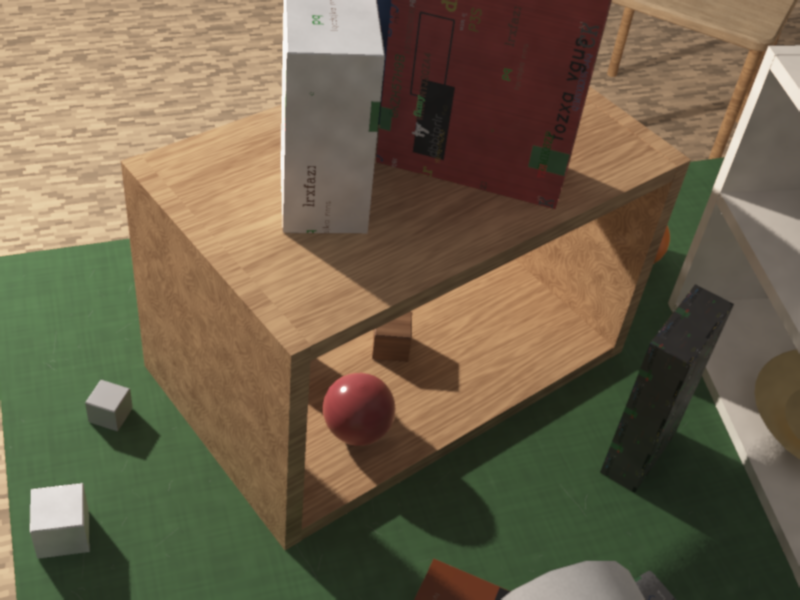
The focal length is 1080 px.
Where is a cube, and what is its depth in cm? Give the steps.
Pixel: (393, 339)
Endpoints: (373, 334), (411, 337)
Size in pixels = √((411 - 373)² + (337 - 334)²) = 38 px
Real size ≈ 3.7 cm
Depth = focal length · real size / size in pixels = 1080 · 3.7 / 38 = 105.2 cm
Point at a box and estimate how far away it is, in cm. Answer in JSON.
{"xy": [665, 386], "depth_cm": 91.0}
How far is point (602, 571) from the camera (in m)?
0.40
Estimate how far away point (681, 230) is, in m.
1.29
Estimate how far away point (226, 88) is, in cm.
284.6
